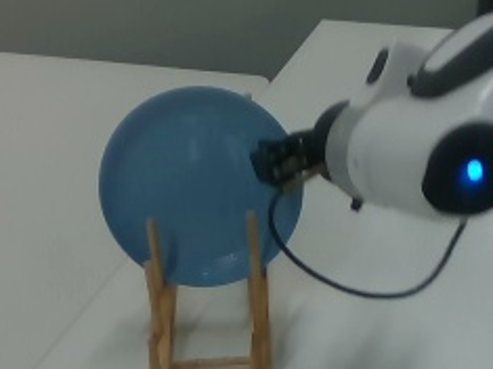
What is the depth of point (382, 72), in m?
1.009
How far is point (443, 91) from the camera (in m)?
0.926
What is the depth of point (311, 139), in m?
1.083
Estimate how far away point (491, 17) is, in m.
0.953
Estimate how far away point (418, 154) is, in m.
0.895
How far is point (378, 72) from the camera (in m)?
1.014
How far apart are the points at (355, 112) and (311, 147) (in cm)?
8.2
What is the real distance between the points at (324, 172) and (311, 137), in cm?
3.3
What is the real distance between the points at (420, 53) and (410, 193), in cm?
16.6
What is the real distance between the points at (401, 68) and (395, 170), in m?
0.134
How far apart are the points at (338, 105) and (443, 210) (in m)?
0.212
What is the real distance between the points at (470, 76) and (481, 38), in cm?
3.0
